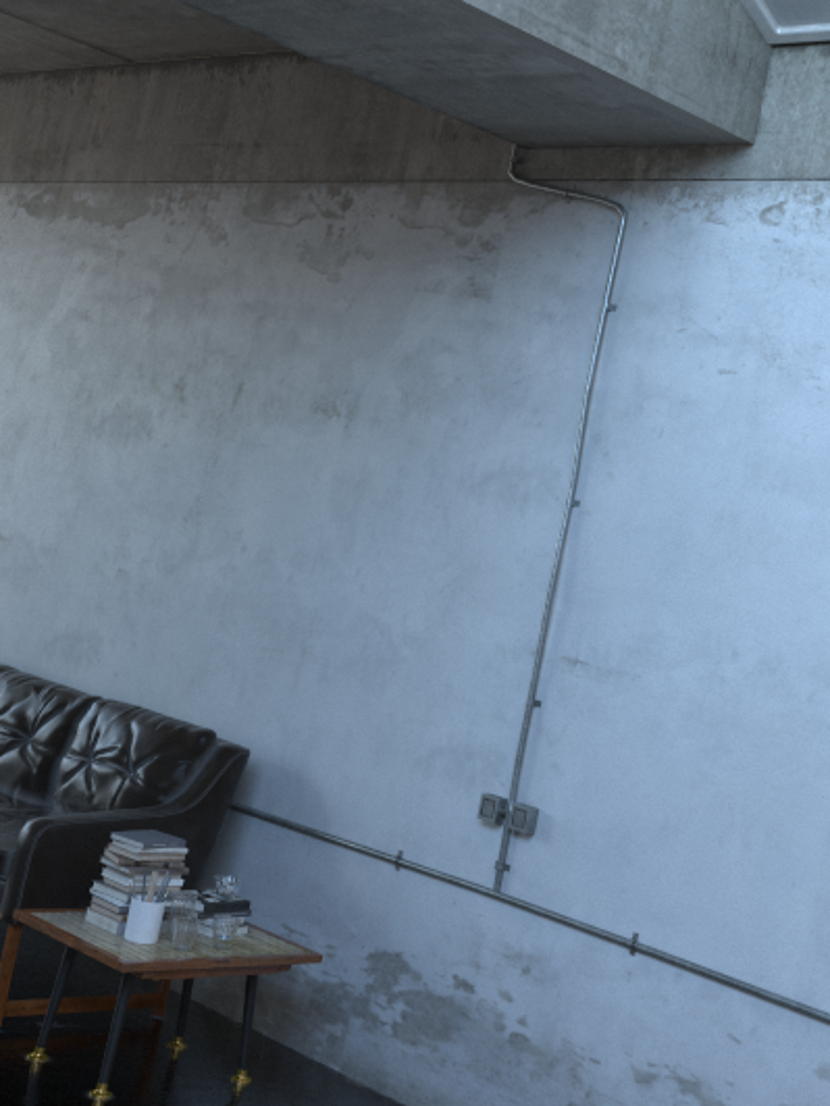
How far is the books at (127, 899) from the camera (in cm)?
627.8
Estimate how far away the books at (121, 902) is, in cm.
625.8
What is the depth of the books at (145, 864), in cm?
628.7
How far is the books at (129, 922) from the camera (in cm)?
625.1
